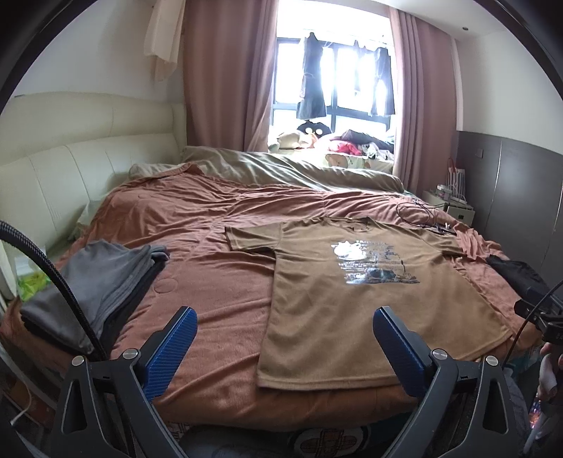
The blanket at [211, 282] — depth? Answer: Somewhere near 434 mm.
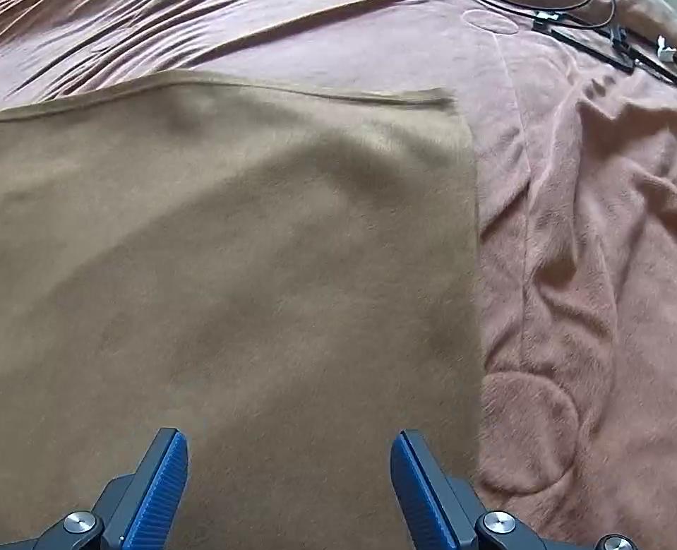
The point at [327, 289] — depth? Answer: Somewhere near 183 mm.
